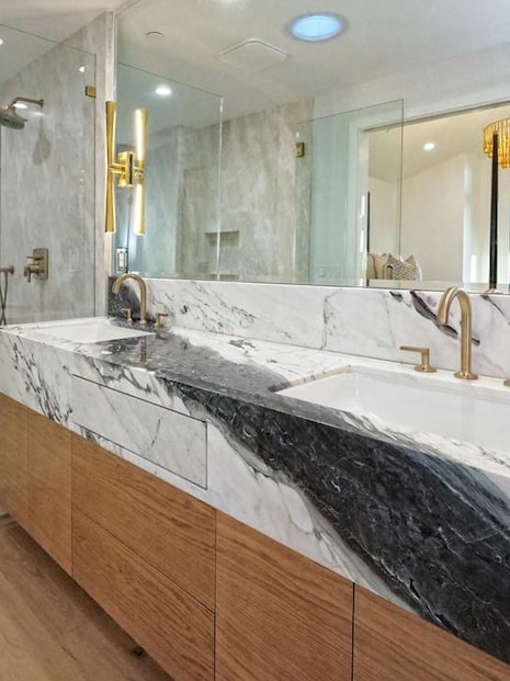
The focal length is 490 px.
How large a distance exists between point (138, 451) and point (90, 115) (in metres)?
1.91

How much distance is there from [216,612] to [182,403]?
17.0 inches

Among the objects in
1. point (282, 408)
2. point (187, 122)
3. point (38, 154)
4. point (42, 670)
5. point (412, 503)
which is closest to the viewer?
point (412, 503)

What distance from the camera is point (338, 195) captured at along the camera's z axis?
4.87 ft

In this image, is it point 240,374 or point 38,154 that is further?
point 38,154

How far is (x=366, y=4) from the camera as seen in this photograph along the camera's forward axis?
138 cm

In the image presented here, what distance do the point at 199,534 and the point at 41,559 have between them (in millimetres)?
1118

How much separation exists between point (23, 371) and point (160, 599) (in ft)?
2.97

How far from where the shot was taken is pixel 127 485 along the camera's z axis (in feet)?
4.07

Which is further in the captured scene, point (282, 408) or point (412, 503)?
point (282, 408)

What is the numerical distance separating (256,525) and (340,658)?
9.3 inches

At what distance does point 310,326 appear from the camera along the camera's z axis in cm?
148

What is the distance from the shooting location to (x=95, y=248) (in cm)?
236

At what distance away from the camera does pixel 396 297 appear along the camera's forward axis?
129 cm

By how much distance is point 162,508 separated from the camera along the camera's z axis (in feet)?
3.73

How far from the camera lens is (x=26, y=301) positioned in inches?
105

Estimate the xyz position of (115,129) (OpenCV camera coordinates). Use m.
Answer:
(-0.67, -1.01, 2.24)

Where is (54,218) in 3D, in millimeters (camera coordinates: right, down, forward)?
(-1090, -663, 2542)

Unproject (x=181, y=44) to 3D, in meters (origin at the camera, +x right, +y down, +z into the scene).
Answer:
(-0.31, -1.24, 1.95)

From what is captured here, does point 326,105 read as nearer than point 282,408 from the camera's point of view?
No

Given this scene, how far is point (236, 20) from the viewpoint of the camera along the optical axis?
171cm

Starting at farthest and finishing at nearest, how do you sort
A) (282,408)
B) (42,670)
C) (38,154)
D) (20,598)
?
1. (38,154)
2. (20,598)
3. (42,670)
4. (282,408)

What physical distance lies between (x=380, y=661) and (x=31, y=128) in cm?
288
